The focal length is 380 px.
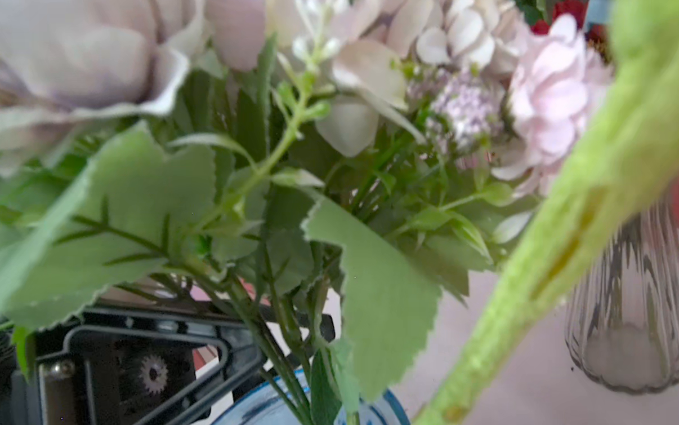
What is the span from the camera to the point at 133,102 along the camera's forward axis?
72 mm

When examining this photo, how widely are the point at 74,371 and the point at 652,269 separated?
1.173ft

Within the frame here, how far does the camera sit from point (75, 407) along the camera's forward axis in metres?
0.139

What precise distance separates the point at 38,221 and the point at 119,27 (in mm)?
34

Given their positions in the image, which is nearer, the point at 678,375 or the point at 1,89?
the point at 1,89

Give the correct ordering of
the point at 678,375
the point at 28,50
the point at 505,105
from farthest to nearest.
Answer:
the point at 678,375 > the point at 505,105 > the point at 28,50

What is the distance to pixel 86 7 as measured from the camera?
0.226 ft

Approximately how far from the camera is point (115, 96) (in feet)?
0.233

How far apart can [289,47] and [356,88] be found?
0.051 feet

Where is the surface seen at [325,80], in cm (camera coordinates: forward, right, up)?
(8.4, -0.2, 2.6)

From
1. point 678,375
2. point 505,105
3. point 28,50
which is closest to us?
point 28,50

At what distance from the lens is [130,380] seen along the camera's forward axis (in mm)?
153

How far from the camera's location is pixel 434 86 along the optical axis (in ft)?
0.286

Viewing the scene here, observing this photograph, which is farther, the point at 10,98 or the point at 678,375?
the point at 678,375

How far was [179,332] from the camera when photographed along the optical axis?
0.473 feet

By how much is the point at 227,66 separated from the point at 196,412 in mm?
115

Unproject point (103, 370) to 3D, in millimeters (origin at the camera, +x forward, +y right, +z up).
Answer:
(145, -83, -53)

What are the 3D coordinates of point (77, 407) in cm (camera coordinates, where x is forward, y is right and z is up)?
(13.9, -8.9, -6.3)

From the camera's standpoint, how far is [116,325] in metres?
0.144

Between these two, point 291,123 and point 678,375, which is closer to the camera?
point 291,123

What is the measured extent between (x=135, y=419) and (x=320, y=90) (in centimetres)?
13.6

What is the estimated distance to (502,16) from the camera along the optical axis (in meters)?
0.088

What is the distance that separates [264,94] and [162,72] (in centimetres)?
1.9
